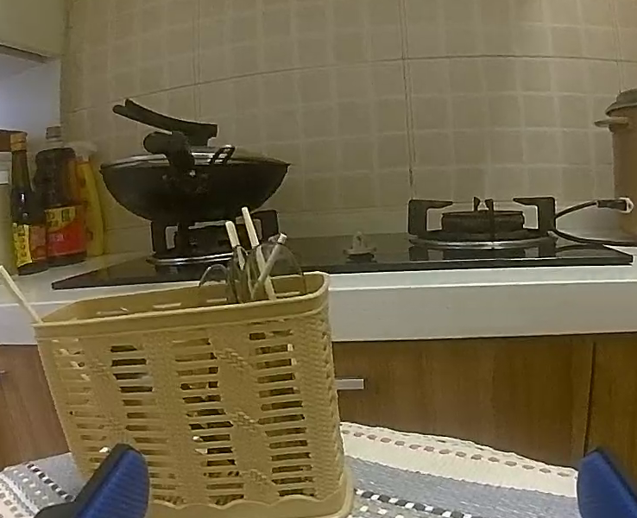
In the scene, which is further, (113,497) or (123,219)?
(123,219)

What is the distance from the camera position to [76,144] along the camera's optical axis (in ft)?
3.65

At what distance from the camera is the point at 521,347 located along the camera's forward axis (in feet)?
1.56

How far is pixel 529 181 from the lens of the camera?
3.266 ft

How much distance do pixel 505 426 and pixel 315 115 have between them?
2.498ft

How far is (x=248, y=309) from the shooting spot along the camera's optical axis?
276mm

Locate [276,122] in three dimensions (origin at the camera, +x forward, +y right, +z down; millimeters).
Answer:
(1082, -89, -285)

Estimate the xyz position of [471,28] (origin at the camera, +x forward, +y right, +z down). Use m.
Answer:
(0.979, 0.300, -0.477)

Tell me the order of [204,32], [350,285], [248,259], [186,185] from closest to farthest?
[248,259] → [350,285] → [186,185] → [204,32]

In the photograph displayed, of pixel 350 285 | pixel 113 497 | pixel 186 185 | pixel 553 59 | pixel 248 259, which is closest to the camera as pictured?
pixel 113 497

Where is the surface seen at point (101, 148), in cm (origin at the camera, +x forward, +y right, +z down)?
(116.6, -51.4, -26.6)

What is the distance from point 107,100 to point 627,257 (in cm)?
111.6

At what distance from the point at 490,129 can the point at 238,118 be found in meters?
0.52

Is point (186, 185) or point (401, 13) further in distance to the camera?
point (401, 13)

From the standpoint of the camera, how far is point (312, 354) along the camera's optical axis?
0.923 ft

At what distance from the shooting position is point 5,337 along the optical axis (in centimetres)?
58.1

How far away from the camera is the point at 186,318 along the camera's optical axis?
0.28 metres

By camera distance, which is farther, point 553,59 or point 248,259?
point 553,59

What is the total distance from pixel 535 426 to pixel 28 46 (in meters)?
1.24

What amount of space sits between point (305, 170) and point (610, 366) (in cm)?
75.4

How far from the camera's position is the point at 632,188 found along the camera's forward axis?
722 millimetres

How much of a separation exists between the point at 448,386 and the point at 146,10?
1.08 meters

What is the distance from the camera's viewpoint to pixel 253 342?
28.0cm
